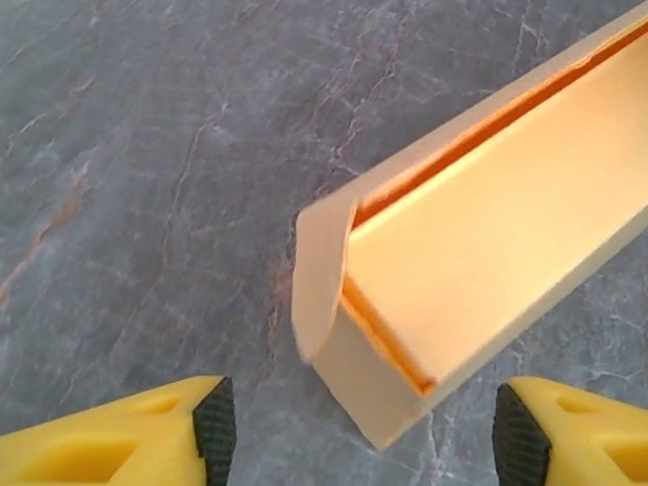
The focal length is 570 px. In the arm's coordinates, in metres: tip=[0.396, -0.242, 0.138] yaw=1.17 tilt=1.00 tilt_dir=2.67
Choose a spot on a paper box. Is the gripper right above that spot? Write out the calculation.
Paper box: pixel (540, 192)
Going straight down, the gripper lands at: (332, 473)
Offset right in the picture ≈ 0.045 m
Offset up in the picture ≈ 0.055 m
Picture right, in the arm's axes = (cos(yaw), sin(yaw)) = (cos(1.17), sin(1.17)) = (0.390, 0.921)
Picture up, in the arm's axes = (-sin(yaw), cos(yaw)) = (-0.921, 0.390)
Move = offset right × picture right + offset up × picture up = 0.045 × (0.390, 0.921) + 0.055 × (-0.921, 0.390) = (-0.033, 0.063) m
Goal = tip + move = (0.396, -0.242) + (-0.033, 0.063) = (0.363, -0.179) m
Distance to move = √((-0.033)² + 0.063²) = 0.071 m
Lined up (within 0.02 m)? 0.071 ≥ 0.02, so no
